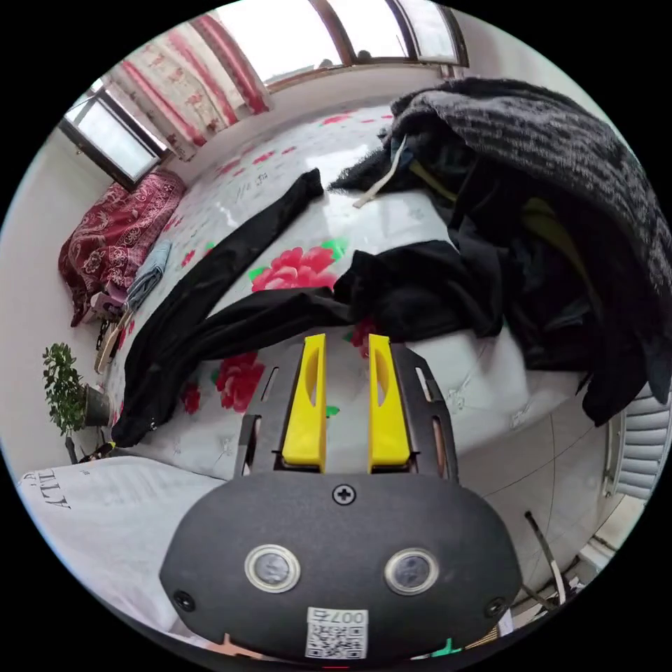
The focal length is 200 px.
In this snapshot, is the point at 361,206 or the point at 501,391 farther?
the point at 361,206

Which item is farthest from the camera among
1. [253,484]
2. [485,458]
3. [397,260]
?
[397,260]

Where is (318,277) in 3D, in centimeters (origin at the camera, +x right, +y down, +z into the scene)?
(-3.4, -11.8, 33.6)

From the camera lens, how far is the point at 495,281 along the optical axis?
0.612ft

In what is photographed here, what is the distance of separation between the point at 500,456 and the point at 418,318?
0.222 meters

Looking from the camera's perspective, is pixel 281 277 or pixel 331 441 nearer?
pixel 331 441

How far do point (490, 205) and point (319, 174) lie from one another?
1.423 ft

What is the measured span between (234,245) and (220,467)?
1.735 ft

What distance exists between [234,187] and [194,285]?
0.624 meters

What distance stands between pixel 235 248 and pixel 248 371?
34.8cm

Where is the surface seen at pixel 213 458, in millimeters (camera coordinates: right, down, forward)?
(-232, 214, 290)

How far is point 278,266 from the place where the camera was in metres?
0.378

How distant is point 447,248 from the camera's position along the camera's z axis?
0.246m

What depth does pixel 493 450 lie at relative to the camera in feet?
0.606

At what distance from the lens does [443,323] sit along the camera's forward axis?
9.67 inches

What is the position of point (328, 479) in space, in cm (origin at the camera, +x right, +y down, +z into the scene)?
(-0.2, 3.8, 4.7)

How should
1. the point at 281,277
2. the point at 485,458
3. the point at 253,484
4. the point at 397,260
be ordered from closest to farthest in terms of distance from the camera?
1. the point at 253,484
2. the point at 485,458
3. the point at 397,260
4. the point at 281,277

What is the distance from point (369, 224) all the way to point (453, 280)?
20.6 cm

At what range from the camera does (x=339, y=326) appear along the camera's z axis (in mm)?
296

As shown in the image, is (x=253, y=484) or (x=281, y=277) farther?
(x=281, y=277)

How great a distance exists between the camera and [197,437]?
1.030 ft

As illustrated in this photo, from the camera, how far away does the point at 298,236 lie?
15.49 inches

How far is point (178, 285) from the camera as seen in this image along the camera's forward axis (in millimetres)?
501
